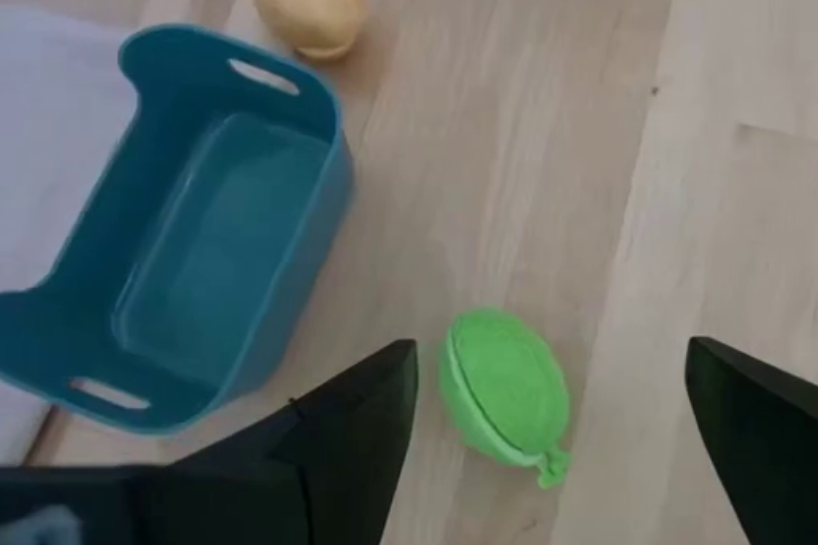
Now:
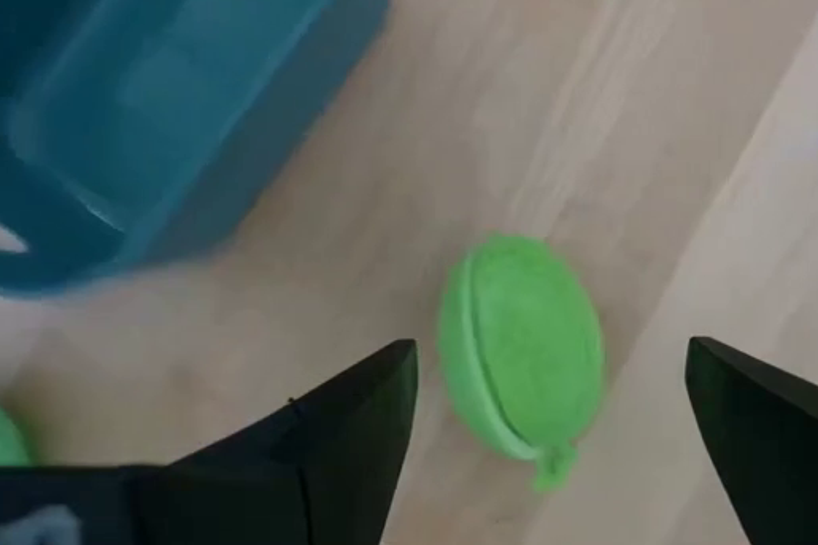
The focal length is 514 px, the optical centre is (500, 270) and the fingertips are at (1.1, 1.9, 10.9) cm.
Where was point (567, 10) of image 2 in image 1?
[477, 142]
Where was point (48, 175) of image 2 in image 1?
[145, 359]
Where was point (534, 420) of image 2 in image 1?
[525, 434]
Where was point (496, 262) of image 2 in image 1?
[467, 329]
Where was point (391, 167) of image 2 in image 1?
[382, 283]
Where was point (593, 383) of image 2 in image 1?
[562, 399]
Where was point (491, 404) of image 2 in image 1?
[490, 429]
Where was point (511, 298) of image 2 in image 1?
[484, 350]
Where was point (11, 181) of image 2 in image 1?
[124, 366]
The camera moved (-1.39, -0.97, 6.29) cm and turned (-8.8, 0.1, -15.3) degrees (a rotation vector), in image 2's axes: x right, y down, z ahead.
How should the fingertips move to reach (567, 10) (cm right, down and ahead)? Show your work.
In image 1: (477, 142)
Lens distortion: small
With the camera's turn undone = (477, 142) rotated by (8.8, -0.1, 15.3) degrees = (522, 53)
Disparity in x = 522 - 567 = -45 px
Pixels from centre = 522 - 500 = 22 px
Depth = (focal length × move right - pixels from centre × move ahead) / disparity = (514 × (-1.39) - 22 × 6.29) / (-45) = (-714.46 - 138.38) / (-45) = -852.84 / (-45) = 19.0 cm
Right of the camera = (x - centre x) × depth / focal length = (567 - 500) × 19.0 / 514 = 2.5 cm
Down from the camera = (y - centre y) × depth / focal length = (10 - 270) × 19.0 / 514 = -9.6 cm
Offset = (right, down, depth) - fingertips = (2.5, -9.6, 19.0) - (1.1, 1.9, 10.9) = (1.4, -11.5, 8.1) cm
Would closing now pinch that exact spot? no
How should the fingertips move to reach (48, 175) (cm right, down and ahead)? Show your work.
In image 1: (145, 359)
Lens distortion: small
With the camera's turn undone = (145, 359) rotated by (8.8, -0.1, 15.3) degrees = (143, 184)
Disparity in x = 143 - 48 = 95 px
Pixels from centre = 143 - 500 = -357 px
Depth = (focal length × move right - pixels from centre × move ahead) / disparity = (514 × (-1.39) - (-357) × 6.29) / 95 = (-714.46 - (-2245.53)) / 95 = 1531.07 / 95 = 16.1 cm
Right of the camera ≈ -14.3 cm
Down from the camera ≈ -3.0 cm
Offset = (right, down, depth) - fingertips = (-14.3, -3.0, 16.1) - (1.1, 1.9, 10.9) = (-15.4, -4.9, 5.2) cm
Would closing now pinch that exact spot? no
